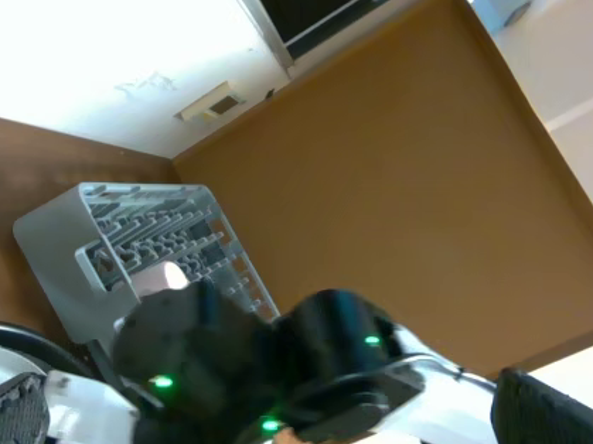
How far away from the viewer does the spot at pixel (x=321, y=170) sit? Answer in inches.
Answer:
43.7 in
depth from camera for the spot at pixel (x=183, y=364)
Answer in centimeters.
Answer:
24.1 cm
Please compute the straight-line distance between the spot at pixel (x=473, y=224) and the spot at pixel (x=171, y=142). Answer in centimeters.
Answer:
71.3 cm
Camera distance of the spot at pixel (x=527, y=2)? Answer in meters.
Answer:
1.878 m
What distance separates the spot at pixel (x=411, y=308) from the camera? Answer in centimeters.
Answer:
107.8 cm
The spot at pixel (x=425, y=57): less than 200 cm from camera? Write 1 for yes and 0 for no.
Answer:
1
